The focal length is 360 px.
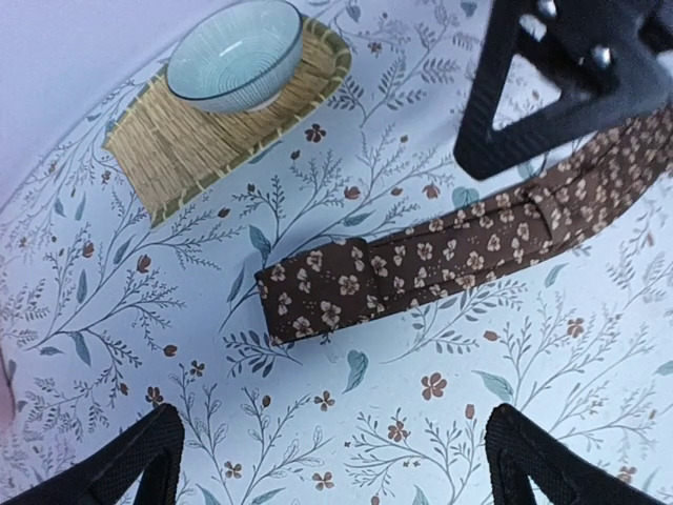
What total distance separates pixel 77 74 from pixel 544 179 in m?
0.48

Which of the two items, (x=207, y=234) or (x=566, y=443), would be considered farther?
(x=207, y=234)

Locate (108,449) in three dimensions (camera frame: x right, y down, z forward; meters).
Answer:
(-0.052, 0.047, 0.063)

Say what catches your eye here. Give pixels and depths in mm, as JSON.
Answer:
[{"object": "yellowish woven mat", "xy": [174, 142], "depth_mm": 271}]

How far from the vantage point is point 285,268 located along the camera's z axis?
7.66 inches

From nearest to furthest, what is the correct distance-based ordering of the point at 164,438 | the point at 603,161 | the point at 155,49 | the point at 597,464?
the point at 164,438, the point at 597,464, the point at 603,161, the point at 155,49

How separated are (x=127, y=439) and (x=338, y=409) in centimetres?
16.0

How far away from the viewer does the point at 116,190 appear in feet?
0.95

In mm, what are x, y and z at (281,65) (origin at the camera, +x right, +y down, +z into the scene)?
(-34, -120, 214)

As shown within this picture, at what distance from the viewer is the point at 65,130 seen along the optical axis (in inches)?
13.35

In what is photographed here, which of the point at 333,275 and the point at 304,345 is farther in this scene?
the point at 304,345

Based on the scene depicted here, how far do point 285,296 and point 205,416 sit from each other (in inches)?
4.44

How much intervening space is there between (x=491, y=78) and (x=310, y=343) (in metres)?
0.18

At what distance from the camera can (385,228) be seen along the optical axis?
239 mm

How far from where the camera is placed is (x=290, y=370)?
22.1 centimetres

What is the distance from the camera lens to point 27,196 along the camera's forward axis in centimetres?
32.0

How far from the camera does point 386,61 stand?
0.28 meters

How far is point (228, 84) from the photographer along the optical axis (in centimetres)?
27.5
